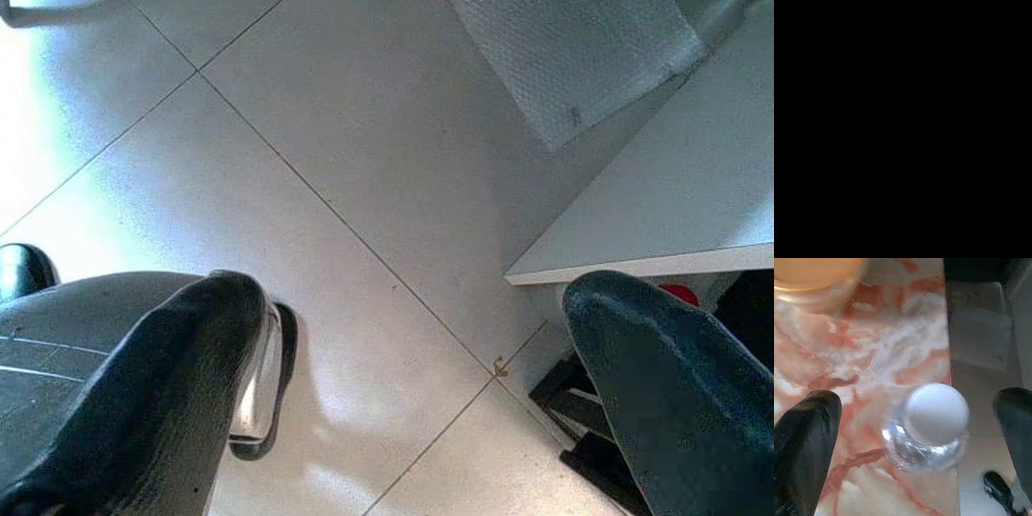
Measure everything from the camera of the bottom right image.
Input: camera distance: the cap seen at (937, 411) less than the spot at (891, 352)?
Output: Yes.
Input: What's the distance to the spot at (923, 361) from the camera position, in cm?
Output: Around 27.0 cm.
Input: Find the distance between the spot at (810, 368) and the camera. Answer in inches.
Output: Around 10.2 in.
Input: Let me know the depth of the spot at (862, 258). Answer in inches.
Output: Around 9.6 in.
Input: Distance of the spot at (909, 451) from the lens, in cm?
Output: Around 13.4 cm.
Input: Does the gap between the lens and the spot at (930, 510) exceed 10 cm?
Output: Yes.
